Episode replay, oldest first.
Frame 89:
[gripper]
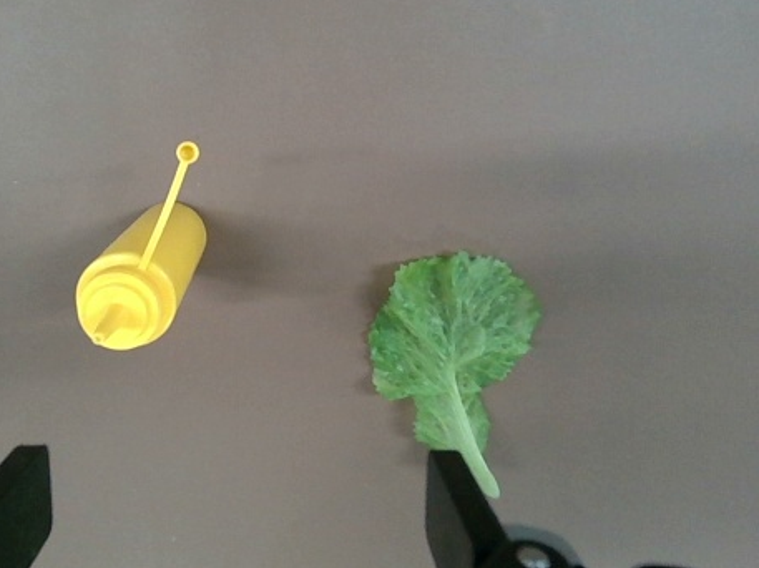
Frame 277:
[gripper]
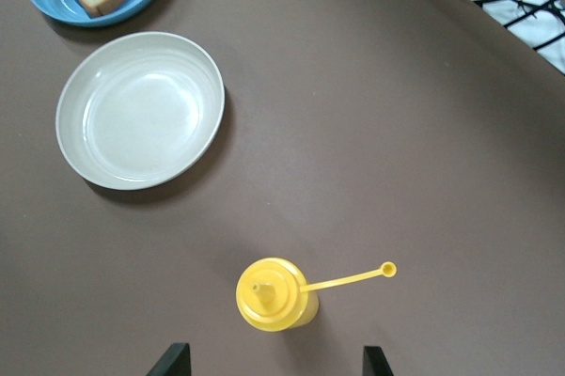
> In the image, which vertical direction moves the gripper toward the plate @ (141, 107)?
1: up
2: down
1: up
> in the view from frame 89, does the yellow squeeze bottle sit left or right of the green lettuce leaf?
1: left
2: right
1: left
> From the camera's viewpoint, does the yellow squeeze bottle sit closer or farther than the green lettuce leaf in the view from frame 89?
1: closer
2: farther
1: closer
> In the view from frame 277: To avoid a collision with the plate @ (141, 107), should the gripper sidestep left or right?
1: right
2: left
1: right
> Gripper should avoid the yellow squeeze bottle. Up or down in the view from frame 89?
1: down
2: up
1: down
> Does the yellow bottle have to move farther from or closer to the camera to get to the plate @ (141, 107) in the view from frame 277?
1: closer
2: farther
2: farther
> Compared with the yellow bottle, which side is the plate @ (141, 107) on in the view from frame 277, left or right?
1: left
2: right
1: left
